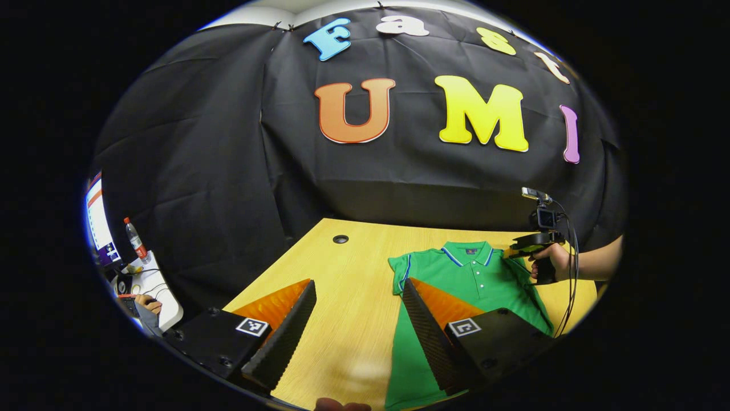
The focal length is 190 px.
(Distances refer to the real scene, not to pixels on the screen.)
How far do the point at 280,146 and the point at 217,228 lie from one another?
0.42 meters

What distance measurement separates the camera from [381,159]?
590 millimetres

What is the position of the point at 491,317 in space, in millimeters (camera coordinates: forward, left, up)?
(62, -69, -67)

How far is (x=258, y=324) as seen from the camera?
6.2 centimetres

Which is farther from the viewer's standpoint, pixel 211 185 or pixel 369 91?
pixel 369 91

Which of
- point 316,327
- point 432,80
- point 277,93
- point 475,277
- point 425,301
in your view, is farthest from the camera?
point 277,93

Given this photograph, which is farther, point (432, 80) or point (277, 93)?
point (277, 93)

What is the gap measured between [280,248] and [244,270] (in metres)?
0.21

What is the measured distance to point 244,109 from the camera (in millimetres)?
460

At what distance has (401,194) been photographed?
61.5 centimetres

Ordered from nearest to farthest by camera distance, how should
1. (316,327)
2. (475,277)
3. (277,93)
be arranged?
(316,327) → (475,277) → (277,93)

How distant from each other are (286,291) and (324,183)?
0.59 metres

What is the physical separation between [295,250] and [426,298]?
1.628 ft

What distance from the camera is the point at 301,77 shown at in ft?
1.70

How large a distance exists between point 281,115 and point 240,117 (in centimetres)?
16.0

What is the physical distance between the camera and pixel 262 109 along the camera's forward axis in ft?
1.73

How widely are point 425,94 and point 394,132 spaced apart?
0.636 feet

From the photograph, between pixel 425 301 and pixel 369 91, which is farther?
pixel 369 91

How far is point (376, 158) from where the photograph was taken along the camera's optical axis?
593 millimetres

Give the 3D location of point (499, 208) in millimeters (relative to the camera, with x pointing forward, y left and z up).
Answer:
(525, -488, -2)

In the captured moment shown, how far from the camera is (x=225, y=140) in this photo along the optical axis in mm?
445

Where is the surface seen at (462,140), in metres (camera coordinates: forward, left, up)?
(0.483, -0.311, 0.246)

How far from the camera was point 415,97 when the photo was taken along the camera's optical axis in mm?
483
